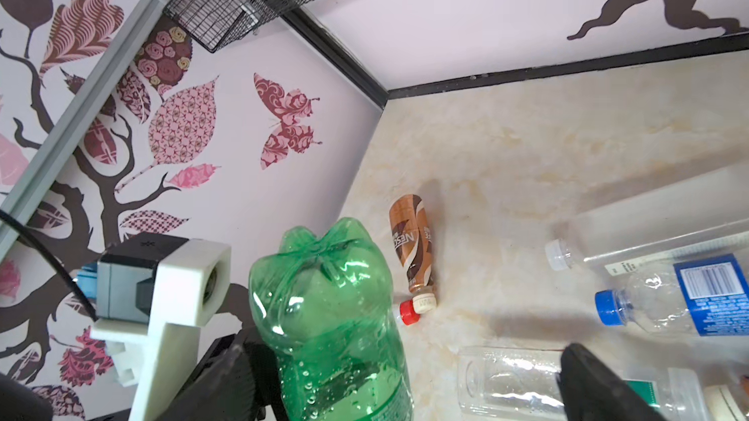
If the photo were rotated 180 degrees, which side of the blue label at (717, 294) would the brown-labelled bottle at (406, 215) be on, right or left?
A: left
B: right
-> B
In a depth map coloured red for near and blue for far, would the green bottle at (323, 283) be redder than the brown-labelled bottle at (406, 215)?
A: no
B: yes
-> B
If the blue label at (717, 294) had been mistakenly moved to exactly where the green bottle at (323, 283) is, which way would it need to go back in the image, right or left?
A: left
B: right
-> B
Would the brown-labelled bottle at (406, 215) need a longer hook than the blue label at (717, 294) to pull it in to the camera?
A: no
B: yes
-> B
